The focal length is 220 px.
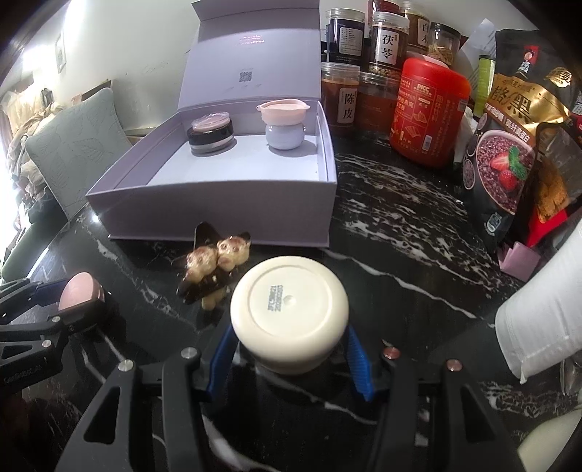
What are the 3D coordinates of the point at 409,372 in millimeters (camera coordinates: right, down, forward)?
(43, 43, 63)

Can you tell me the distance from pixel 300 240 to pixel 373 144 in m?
0.234

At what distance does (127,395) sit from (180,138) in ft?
1.161

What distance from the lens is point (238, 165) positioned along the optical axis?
0.801ft

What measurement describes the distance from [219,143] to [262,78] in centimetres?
12.2

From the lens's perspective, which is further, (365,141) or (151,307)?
(365,141)

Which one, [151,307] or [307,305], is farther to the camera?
[151,307]

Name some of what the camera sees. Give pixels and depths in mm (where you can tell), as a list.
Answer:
- pink lid [284,122]: 230 mm
- black-and-gold food pouch [517,145]
- red canister [429,113]: 200 mm

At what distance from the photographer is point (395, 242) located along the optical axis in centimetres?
17.5

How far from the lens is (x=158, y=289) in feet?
0.484

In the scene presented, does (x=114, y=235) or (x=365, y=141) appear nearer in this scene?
(x=114, y=235)

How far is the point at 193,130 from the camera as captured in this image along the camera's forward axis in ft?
0.835

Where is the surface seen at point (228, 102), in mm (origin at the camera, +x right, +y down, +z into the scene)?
(-89, -220, 268)

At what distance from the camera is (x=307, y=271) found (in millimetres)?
101

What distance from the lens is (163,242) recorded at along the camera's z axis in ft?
0.579

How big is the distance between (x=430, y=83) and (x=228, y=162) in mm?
274

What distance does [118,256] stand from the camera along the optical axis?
0.167 metres

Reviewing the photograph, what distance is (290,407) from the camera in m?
0.102
